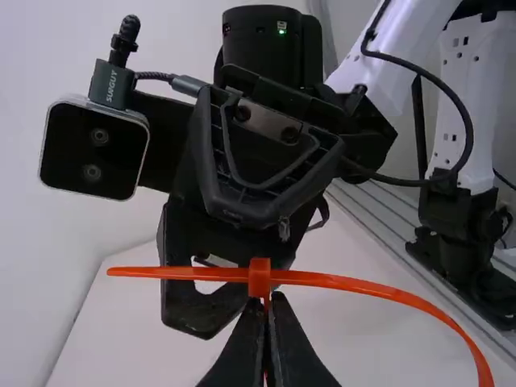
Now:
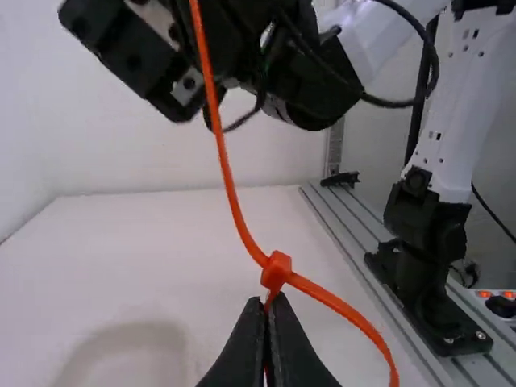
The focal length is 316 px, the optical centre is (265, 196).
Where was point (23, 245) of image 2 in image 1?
[94, 319]
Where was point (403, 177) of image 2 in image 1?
[428, 179]
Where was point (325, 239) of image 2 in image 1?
[361, 235]
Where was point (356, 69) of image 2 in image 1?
moved
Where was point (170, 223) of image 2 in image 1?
hidden
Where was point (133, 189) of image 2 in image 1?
hidden
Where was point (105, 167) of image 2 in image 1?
[136, 222]
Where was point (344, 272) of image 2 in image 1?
[390, 264]
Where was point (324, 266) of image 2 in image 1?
[370, 264]
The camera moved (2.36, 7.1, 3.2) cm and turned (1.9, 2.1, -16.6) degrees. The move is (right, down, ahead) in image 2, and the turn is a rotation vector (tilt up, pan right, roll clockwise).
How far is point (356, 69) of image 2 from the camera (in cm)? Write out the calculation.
In image 1: it moved, so can't triangulate
Depth by eye ≈ 25.2 cm
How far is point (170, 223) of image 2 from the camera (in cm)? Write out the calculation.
In image 1: hidden, so can't triangulate
Depth by eye ≈ 71.7 cm
